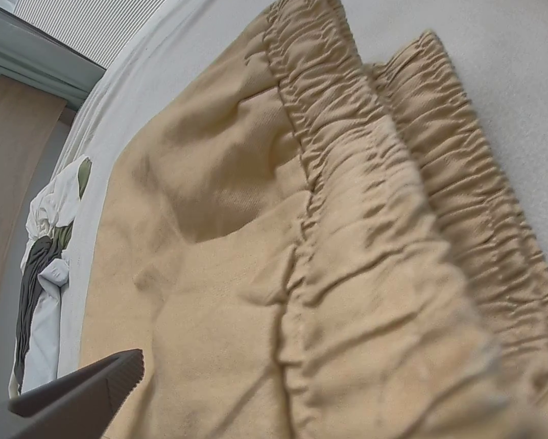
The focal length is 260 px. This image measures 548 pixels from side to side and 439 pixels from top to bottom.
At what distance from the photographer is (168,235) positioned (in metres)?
0.14

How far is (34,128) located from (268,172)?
4.583ft

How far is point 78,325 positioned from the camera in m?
0.26

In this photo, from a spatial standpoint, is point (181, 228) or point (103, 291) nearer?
point (181, 228)

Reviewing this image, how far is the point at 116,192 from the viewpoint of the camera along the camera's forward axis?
0.668 feet

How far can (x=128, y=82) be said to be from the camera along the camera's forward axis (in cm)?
45.6

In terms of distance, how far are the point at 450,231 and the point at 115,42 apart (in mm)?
1457

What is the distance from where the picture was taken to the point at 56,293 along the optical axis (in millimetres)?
334

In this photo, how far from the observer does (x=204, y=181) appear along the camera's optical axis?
0.10 metres

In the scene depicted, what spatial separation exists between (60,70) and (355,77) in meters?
1.46

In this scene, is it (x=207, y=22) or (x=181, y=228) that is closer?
(x=181, y=228)

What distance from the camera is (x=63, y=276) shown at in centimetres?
33.8

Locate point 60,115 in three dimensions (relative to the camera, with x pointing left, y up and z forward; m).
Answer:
(1.052, 0.515, 1.018)

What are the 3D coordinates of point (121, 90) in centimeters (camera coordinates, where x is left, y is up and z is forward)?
(32.2, 27.5, 47.7)

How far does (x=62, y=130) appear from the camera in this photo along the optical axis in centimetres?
105.2

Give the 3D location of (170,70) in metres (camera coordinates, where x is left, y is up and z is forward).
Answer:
(0.133, 0.193, 0.301)

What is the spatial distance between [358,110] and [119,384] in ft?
0.37

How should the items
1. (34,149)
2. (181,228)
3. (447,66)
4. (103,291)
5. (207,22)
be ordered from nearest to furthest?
1. (447,66)
2. (181,228)
3. (103,291)
4. (207,22)
5. (34,149)

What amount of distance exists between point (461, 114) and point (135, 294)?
177 mm

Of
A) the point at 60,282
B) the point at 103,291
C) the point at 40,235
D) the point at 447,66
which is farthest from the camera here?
the point at 40,235

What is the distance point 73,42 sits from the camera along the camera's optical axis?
898 mm

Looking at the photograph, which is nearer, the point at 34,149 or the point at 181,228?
the point at 181,228

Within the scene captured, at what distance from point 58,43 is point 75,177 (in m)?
1.06
